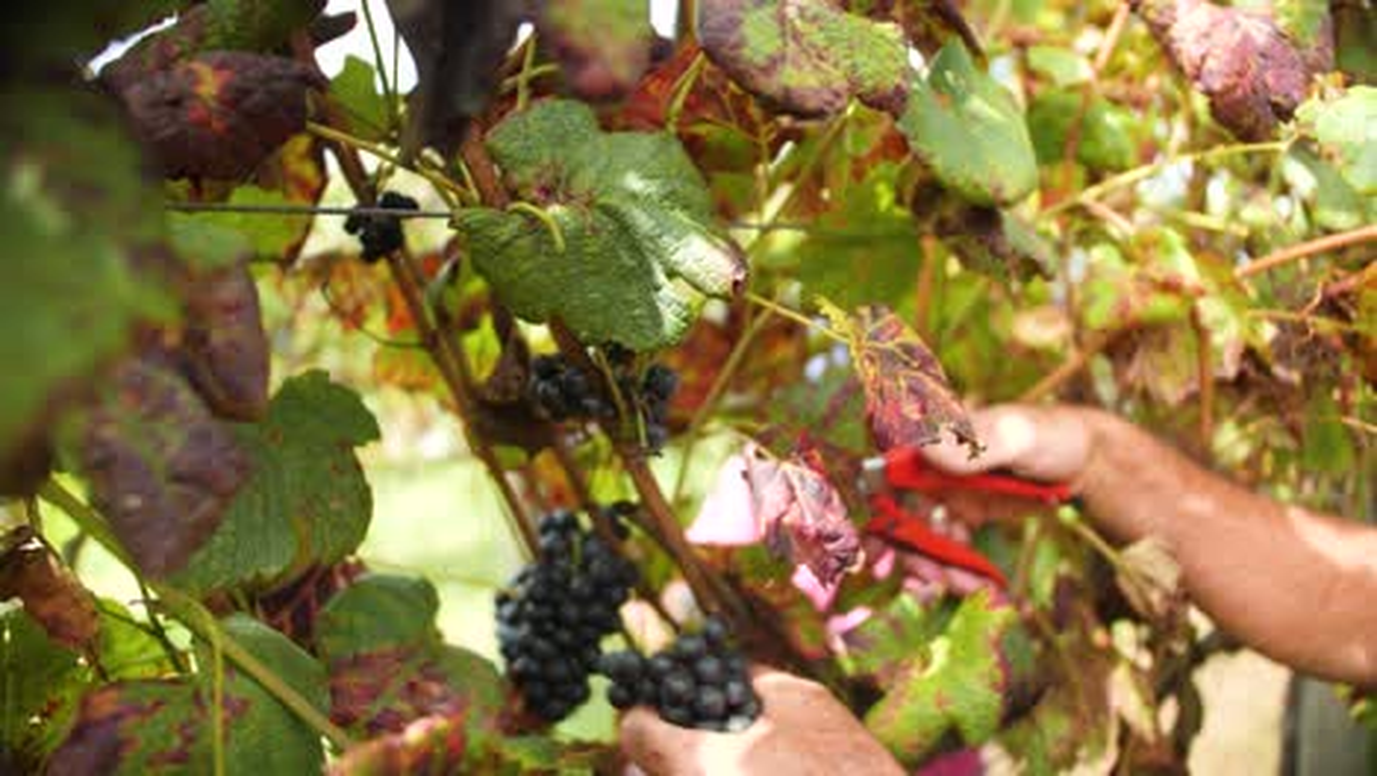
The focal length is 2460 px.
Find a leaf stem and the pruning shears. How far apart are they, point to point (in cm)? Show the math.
Leaf stem: at (192, 615), depth ≈ 104.0 cm
Pruning shears: at (940, 483), depth ≈ 135.0 cm
Gap across the image ≈ 35.0 cm
Depth gap = 135.0 - 104.0 = 31.0 cm
Straight-line distance = √(gap across the image² + depth gap²) = √(35.0² + 31.0²) = 46.8 cm
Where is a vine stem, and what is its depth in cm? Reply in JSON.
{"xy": [439, 345], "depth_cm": 125.1}
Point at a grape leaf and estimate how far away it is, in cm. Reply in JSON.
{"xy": [601, 230], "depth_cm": 101.9}
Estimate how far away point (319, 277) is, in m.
1.409
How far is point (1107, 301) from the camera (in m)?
1.333
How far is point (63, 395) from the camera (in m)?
0.709
